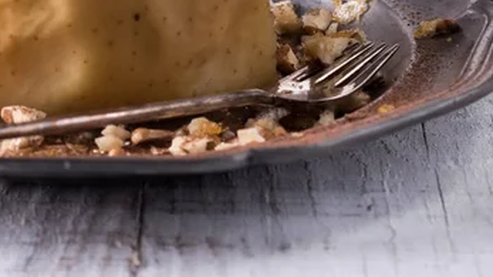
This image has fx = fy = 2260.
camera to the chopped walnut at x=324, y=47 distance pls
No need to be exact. It's 20 inches away.
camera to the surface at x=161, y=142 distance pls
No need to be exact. It's 18 inches away.
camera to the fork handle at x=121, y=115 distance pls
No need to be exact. It's 18 inches away.
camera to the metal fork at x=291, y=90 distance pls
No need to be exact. It's 19 inches away.
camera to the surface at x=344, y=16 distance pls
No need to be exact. It's 21 inches away.
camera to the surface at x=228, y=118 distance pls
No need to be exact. It's 19 inches away.
